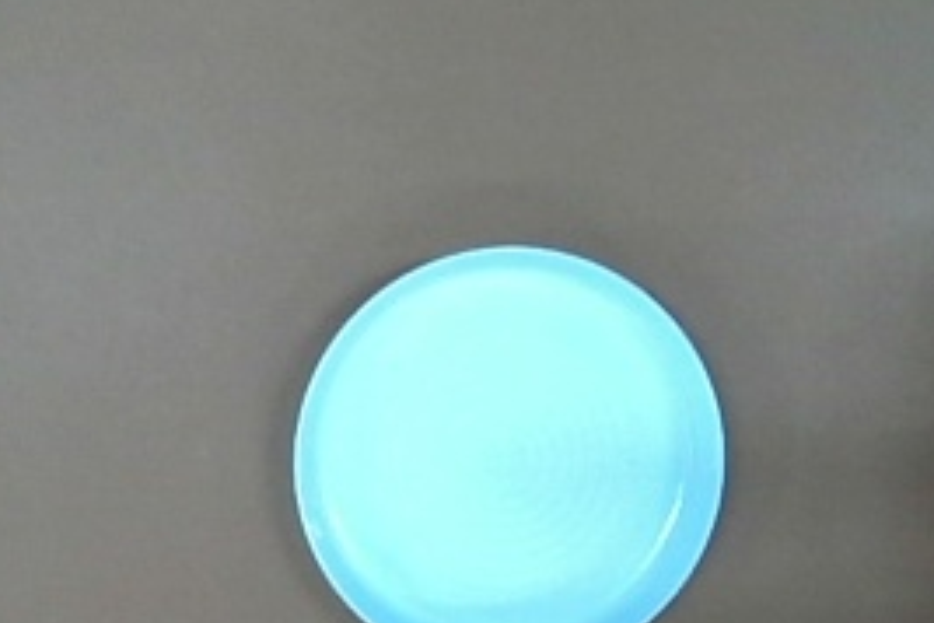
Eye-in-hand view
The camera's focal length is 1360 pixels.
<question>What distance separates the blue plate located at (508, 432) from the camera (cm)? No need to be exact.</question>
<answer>60 centimetres.</answer>
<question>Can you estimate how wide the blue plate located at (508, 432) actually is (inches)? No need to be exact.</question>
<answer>7 inches.</answer>
